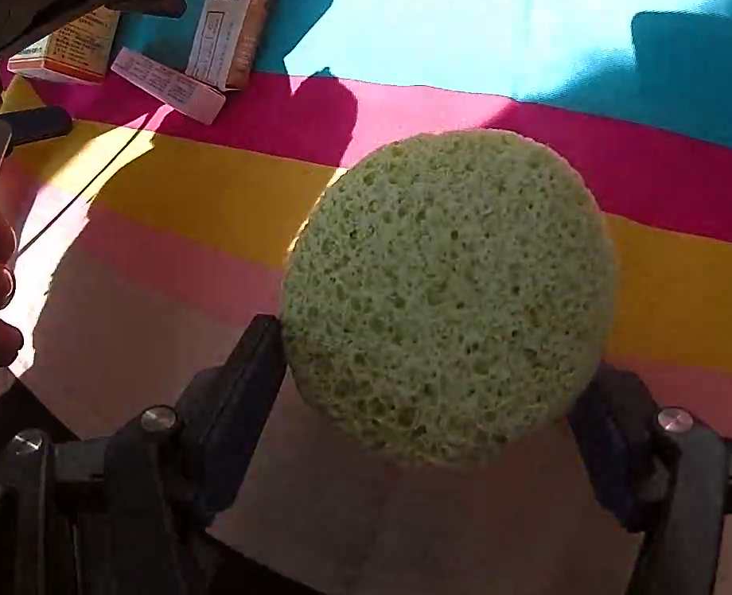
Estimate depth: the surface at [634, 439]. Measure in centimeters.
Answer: 8
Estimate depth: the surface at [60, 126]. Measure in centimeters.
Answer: 22
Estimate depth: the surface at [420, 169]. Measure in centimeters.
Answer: 10
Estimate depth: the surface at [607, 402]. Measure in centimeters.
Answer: 9
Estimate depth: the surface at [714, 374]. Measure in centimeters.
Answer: 12
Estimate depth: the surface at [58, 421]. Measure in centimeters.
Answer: 17
